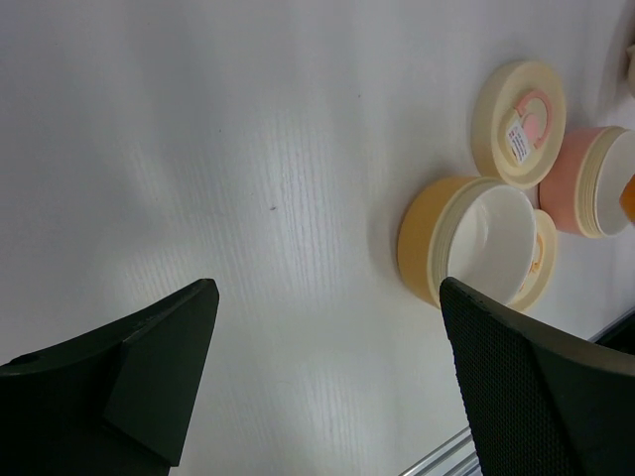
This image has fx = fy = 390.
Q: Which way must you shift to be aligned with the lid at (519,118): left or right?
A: Right.
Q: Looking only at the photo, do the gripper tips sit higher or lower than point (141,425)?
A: Higher.
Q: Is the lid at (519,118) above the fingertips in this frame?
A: Yes.
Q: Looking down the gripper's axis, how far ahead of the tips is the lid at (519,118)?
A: 223 millimeters.
